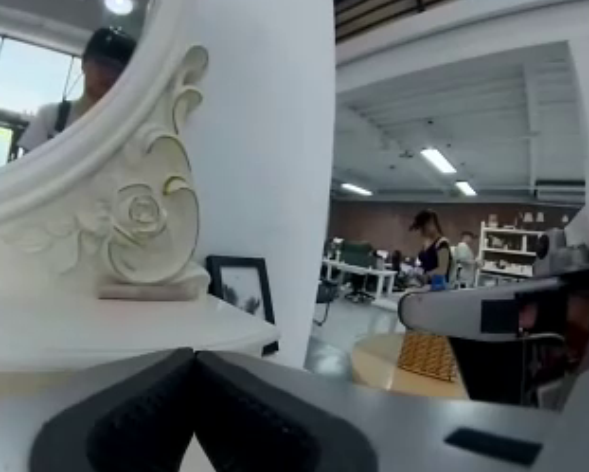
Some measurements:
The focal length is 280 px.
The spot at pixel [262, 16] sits seventeen inches from the camera.
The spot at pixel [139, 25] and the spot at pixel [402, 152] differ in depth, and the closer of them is the spot at pixel [139, 25].
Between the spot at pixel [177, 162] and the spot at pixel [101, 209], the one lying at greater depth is the spot at pixel [177, 162].
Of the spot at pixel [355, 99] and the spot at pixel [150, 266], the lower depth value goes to the spot at pixel [150, 266].
